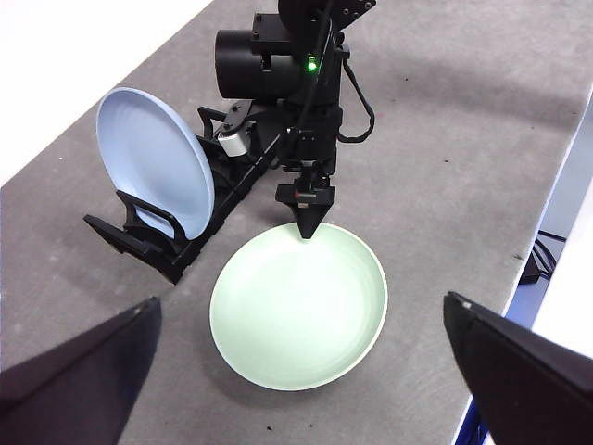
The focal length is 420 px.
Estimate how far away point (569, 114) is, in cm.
56.5
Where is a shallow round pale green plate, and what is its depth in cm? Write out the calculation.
Position in the image: (299, 305)
Edge pixels: (210, 306), (386, 306)
Size in the image = 386 - 210 = 176 px
Real size: about 19.7 cm
Distance = focal length * real size / size in the image = 420 * 19.7 / 176 = 47.0 cm
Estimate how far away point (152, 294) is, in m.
0.54
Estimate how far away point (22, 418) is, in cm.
7.4
